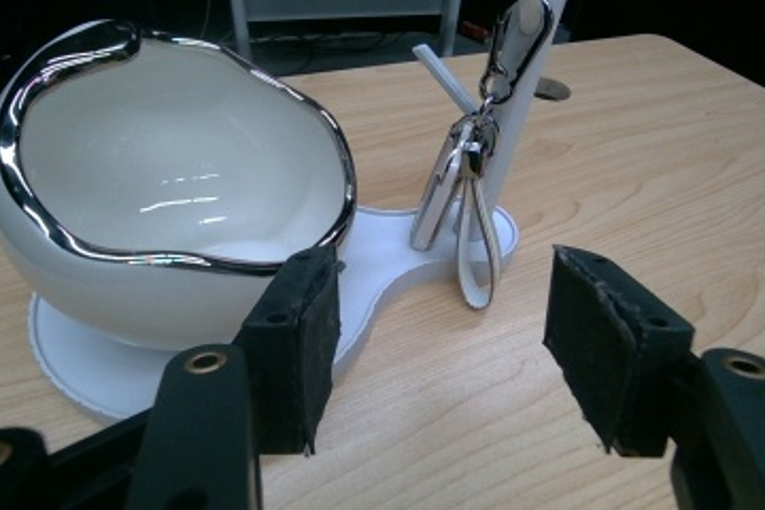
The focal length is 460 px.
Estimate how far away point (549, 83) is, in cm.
46.0
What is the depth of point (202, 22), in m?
1.713
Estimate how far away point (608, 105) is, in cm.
44.0
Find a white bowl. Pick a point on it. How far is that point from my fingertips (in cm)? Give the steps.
Where the fingertips would meet: at (439, 285), depth ≈ 11.4 cm
White bowl: at (168, 175), depth ≈ 22.5 cm
Ahead = object depth − fingertip depth = 22.5 − 11.4 = 11.1 cm
Right of the fingertips ≈ -12.3 cm
Down from the fingertips ≈ -4.7 cm
Distance = √(ahead² + right² + down²) = √(11.1² + (-12.3)² + (-4.7)²) = 17.2 cm
